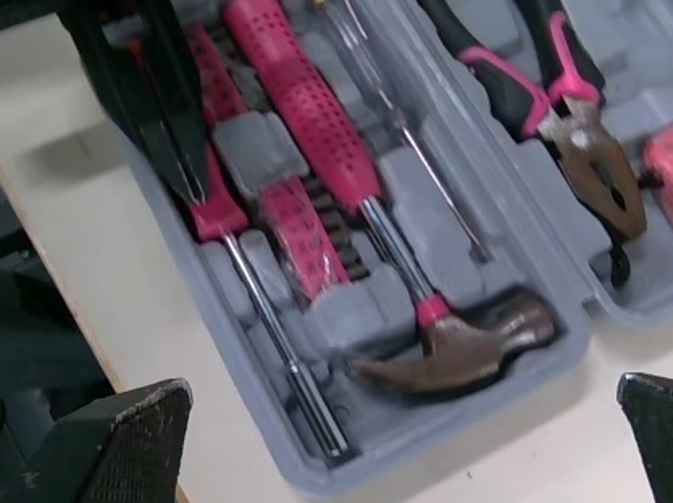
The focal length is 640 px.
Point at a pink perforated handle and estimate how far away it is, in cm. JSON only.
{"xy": [315, 120], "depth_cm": 24.0}
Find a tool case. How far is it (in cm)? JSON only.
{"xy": [670, 31], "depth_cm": 27.0}
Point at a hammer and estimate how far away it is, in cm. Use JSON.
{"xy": [467, 355], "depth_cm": 22.1}
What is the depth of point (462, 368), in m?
0.219
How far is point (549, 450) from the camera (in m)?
0.229
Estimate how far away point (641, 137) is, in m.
0.252
